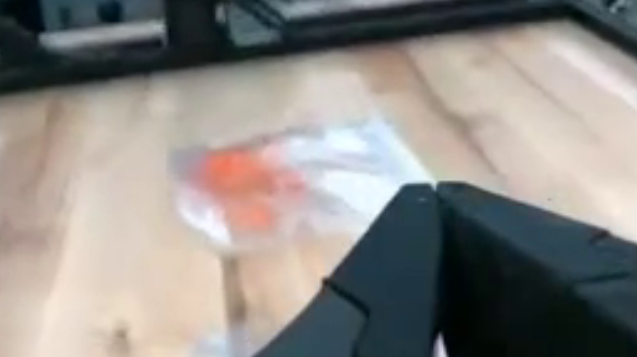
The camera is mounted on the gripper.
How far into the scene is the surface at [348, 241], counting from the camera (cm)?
Its depth is about 45.9 centimeters.
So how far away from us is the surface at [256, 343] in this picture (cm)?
Around 38.7 centimeters.
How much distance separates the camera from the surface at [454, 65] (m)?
Its depth is about 0.692 meters.
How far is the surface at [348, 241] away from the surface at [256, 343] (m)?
Around 0.094 meters, point to point.
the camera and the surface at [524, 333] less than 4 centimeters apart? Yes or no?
no
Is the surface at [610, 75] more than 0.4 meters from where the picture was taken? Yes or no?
yes
